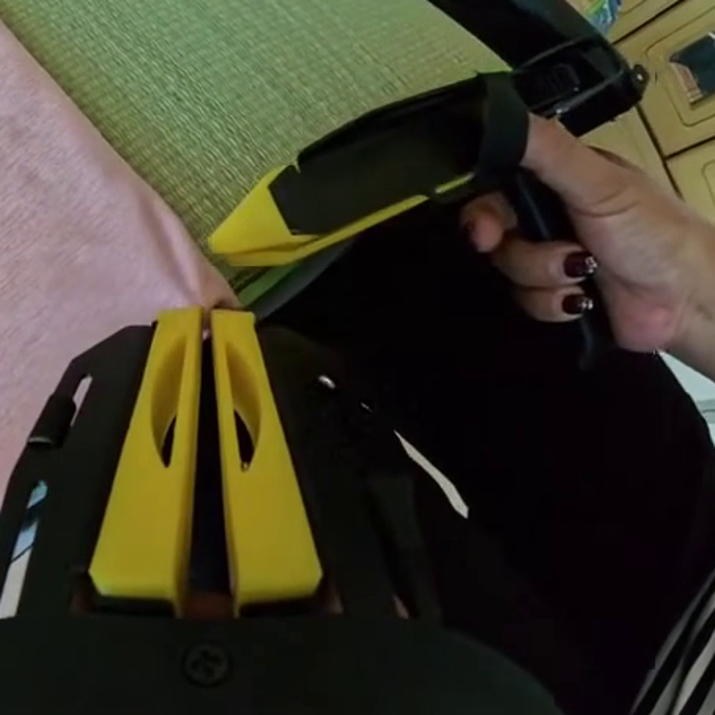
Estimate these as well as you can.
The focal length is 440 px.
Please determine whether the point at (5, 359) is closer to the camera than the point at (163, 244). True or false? True.
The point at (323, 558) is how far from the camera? Estimated at 3 in.
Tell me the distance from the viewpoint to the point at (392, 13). Estimated at 14 in.
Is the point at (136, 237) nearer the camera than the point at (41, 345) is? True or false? False.
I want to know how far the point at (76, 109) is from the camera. Roughly 8 in.
